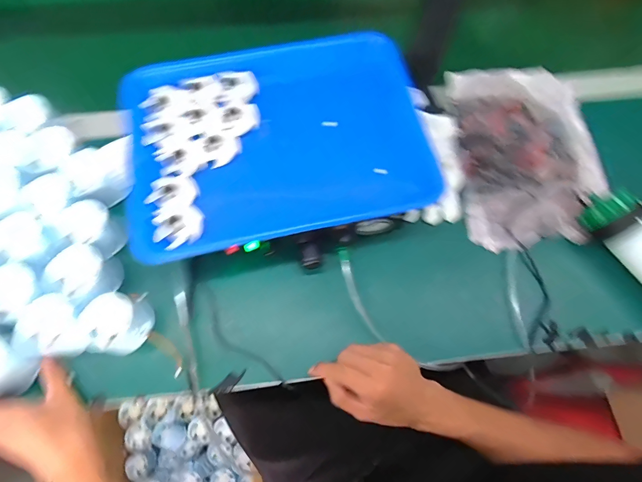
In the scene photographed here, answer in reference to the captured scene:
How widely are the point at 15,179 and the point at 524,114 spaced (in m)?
0.682

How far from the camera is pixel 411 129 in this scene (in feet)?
1.324

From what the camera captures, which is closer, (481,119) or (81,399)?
(81,399)

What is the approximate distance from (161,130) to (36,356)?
27.3 centimetres

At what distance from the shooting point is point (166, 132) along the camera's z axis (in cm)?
40.3

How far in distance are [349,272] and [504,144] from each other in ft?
0.992

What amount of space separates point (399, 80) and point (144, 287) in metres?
0.397

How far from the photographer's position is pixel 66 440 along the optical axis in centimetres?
33.8

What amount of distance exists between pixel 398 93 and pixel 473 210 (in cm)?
18.3

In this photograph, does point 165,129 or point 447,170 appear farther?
point 447,170

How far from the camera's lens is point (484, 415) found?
38.1cm

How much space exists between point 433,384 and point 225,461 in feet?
1.954

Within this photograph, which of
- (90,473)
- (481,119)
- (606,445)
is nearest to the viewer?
(90,473)

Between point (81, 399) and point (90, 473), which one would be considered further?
point (81, 399)

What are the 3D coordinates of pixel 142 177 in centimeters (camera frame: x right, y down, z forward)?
(-19.5, -6.9, 38.2)

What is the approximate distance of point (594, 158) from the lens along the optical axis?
0.498 m

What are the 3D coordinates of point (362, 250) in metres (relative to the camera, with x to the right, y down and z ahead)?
(0.052, 0.012, 0.446)

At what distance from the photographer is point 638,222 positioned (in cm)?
42.7

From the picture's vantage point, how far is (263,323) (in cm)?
41.9

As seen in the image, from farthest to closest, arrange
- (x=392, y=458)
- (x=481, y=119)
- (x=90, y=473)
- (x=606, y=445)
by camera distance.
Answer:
(x=481, y=119) → (x=392, y=458) → (x=606, y=445) → (x=90, y=473)

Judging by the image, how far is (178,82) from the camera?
42.8 centimetres

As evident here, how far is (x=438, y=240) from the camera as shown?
1.532 feet

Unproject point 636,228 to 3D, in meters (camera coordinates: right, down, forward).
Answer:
(0.388, -0.015, 0.431)
